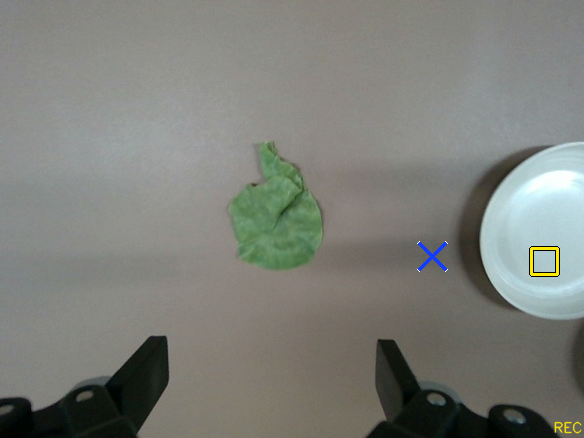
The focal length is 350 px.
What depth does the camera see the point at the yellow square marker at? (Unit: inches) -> About 16.0 in
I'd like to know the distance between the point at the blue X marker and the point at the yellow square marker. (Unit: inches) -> About 5.1 in
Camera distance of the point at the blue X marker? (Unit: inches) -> About 16.3 in
